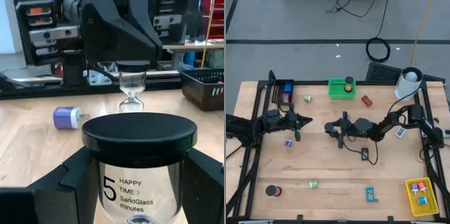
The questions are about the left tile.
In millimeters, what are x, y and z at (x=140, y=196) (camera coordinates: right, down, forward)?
(10, 31, 72)

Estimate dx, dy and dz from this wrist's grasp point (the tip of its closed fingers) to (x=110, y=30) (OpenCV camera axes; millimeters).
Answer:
(-14, -90, 68)

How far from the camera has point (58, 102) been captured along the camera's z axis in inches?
16.19

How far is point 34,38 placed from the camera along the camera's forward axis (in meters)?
0.19

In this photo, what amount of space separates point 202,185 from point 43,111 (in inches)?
13.52

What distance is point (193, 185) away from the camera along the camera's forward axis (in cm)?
7.6

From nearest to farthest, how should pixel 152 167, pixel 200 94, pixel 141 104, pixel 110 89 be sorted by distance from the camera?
1. pixel 152 167
2. pixel 141 104
3. pixel 200 94
4. pixel 110 89

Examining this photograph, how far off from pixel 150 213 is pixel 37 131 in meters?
0.26

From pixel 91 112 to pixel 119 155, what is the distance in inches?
11.81

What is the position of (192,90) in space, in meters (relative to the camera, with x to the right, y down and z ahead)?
(0.151, -0.040, 0.374)

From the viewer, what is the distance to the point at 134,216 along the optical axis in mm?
74

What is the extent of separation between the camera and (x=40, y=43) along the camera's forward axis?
19.5cm

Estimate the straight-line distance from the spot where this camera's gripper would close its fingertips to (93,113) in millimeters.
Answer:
257

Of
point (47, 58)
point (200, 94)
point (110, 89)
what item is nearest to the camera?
point (47, 58)

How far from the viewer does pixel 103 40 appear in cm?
18.6

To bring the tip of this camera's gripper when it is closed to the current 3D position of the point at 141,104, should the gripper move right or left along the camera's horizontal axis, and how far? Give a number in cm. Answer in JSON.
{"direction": "right", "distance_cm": 3.2}

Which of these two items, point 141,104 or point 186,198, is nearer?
point 186,198

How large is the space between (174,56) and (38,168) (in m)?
2.24

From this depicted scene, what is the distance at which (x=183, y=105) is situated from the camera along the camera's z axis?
0.38 metres

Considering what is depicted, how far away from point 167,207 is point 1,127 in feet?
1.02

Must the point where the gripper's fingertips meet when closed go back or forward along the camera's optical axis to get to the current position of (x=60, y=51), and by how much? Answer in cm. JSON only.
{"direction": "forward", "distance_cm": 9.9}

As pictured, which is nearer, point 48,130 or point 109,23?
point 109,23

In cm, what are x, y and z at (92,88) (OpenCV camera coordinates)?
(-4.3, -5.3, 44.8)

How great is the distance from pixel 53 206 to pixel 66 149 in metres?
0.22

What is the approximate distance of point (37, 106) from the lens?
400 mm

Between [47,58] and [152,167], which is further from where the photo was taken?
[47,58]

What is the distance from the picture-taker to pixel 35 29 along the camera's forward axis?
0.19 meters
